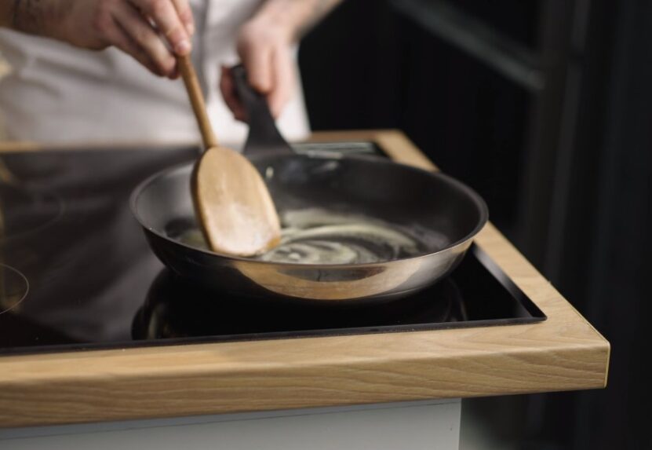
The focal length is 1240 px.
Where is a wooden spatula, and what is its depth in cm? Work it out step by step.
Position in the image: (227, 189)
Edges: (179, 57), (253, 254)
Span in pixels = sqrt((253 - 179)^2 + (254 - 57)^2) = 210 px
Real span ≈ 16.1 cm
Distance = focal length * real span / span in pixels = 1240 * 16.1 / 210 = 95.1 cm
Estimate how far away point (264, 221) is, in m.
0.955
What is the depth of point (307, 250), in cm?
95.0
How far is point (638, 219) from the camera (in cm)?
127.9
